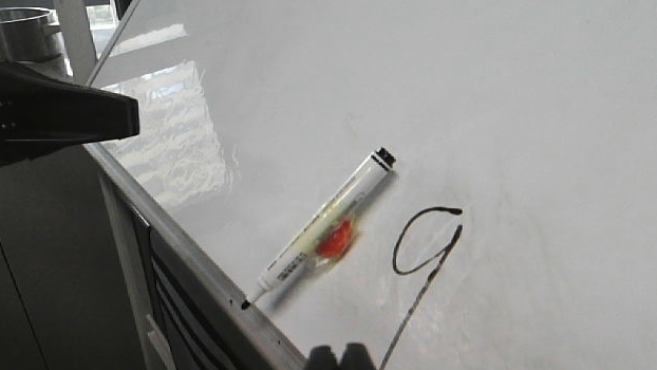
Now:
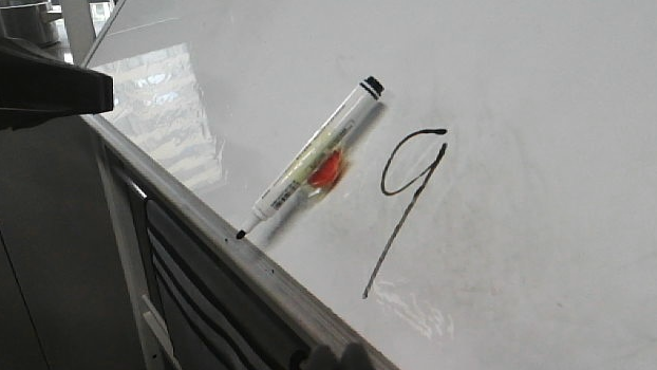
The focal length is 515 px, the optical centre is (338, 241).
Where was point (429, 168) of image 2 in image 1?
[443, 250]
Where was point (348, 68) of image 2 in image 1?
[357, 128]
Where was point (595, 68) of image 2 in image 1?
[620, 160]
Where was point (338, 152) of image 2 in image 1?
[347, 223]
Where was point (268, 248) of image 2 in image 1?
[275, 316]
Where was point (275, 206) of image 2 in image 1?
[281, 278]
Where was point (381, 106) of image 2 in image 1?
[393, 174]
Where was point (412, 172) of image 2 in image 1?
[426, 252]
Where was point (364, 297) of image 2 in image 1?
out of view
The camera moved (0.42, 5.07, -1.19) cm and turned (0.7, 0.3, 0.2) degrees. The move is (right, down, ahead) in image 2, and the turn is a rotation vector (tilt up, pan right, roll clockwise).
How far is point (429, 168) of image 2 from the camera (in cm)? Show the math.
Match in image 1: (443, 250)
Lens distortion: small
With the camera's turn undone = (443, 250) rotated by (-0.7, -0.3, -0.2) degrees = (440, 256)
Disparity in y = 256 - 168 = 88 px
Pixels from centre = 256 - 241 = 15 px
Depth = (focal length * move down - pixels from centre * move ahead) / disparity = (515 * 5.07 - 15 * (-1.19)) / 88 = (2611.05 - (-17.85)) / 88 = 2628.9 / 88 = 29.9 cm
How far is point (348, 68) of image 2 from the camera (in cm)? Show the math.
Match in image 1: (357, 128)
Lens distortion: small
With the camera's turn undone = (357, 128) rotated by (-0.7, -0.3, -0.2) degrees = (354, 135)
Disparity in y = 135 - 68 = 67 px
Pixels from centre = 135 - 241 = -106 px
Depth = (focal length * move down - pixels from centre * move ahead) / disparity = (515 * 5.07 - (-106) * (-1.19)) / 67 = (2611.05 - 126.14) / 67 = 2484.91 / 67 = 37.1 cm
